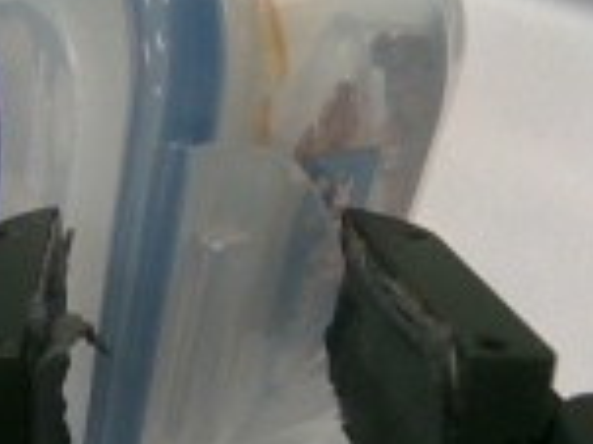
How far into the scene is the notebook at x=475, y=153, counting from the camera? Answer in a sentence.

This photo doesn't show any notebook.

How far apart are the surface at x=567, y=316 and the surface at x=245, y=284 in real space, point to point? Tell me briefly.

Roughly 11.0 cm.

Work out how far the surface at x=257, y=229 is from the surface at x=139, y=375. Tell me briefly.

~2.1 cm

